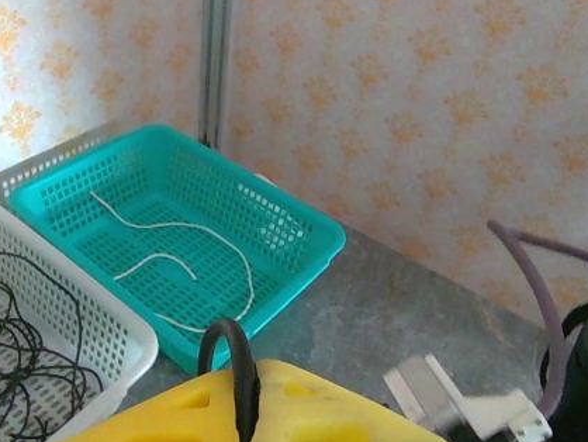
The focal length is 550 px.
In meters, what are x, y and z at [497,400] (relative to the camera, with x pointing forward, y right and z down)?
(0.267, 0.093, 0.082)

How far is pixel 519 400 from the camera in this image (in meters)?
0.267

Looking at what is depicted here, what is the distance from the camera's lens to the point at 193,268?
737 mm

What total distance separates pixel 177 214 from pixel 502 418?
2.036ft

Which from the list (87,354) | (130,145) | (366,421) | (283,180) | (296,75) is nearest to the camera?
(366,421)

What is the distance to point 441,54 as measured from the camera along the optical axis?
2.321 ft

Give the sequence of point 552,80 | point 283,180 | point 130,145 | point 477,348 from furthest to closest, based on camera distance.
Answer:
1. point 283,180
2. point 130,145
3. point 477,348
4. point 552,80

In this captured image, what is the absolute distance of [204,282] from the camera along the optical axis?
72.3 centimetres

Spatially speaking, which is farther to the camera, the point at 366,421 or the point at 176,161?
the point at 176,161

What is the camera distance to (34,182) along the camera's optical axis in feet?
2.195

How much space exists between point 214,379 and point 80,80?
0.727m

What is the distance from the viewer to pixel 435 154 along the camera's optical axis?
0.782 m

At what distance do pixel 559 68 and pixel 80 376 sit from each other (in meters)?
0.632

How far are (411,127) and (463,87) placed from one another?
0.095 m

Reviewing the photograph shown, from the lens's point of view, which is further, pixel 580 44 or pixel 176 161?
pixel 176 161

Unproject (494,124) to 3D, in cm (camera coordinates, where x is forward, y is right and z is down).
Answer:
(71.4, 25.2, -12.3)

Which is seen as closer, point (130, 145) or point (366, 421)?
point (366, 421)

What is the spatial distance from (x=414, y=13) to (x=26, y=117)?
0.513m

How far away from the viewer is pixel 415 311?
74.6 centimetres

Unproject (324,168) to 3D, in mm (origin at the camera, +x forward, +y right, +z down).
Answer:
(910, 48, -87)

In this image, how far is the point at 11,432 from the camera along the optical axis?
53.3 centimetres

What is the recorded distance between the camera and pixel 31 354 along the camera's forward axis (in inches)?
23.35

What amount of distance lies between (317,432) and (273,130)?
880 millimetres
